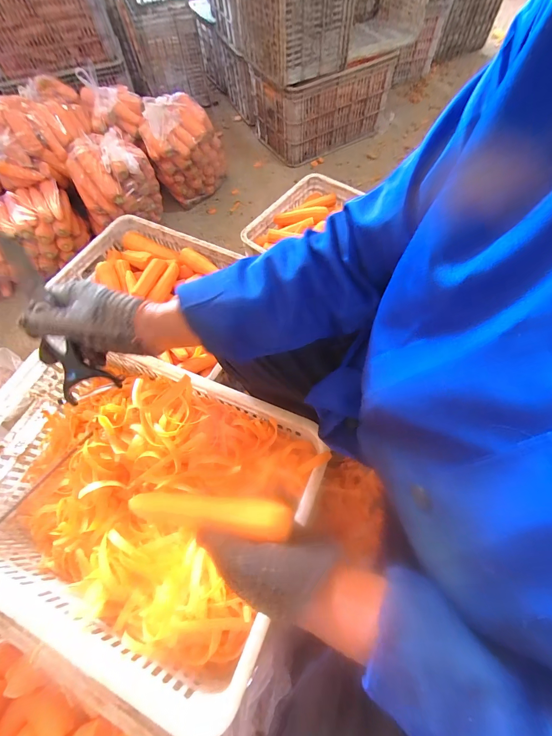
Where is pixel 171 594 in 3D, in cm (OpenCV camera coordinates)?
(-15.6, 33.9, 46.9)

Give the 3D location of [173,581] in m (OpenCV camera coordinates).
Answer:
(-0.157, 0.326, 0.479)

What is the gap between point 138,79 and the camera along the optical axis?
1.717 metres

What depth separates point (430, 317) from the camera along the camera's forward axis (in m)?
0.230

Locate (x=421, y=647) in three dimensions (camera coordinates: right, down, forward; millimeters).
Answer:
(111, 213, 238)

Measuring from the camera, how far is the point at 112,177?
3.397 ft

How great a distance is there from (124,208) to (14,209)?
0.339 metres

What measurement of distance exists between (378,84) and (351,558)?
66.76 inches

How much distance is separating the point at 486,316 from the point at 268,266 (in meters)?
0.215

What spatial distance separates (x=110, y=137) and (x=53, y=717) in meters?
1.381

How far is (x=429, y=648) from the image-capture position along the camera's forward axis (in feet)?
0.776

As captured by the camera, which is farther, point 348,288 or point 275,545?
point 348,288

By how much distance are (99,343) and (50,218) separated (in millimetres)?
1019

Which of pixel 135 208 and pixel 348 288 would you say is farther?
pixel 135 208

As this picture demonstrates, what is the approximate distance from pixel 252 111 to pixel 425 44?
946 mm

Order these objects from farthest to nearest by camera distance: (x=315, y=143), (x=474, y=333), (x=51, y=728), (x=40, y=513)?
(x=315, y=143) > (x=40, y=513) > (x=51, y=728) > (x=474, y=333)

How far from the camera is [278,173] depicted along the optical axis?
1.405 m

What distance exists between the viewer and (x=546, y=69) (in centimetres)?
14.1

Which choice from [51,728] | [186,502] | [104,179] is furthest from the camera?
[104,179]

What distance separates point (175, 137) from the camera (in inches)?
42.21

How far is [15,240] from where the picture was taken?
1030 millimetres

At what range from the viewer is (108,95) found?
1179 millimetres

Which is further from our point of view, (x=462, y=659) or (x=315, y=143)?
(x=315, y=143)
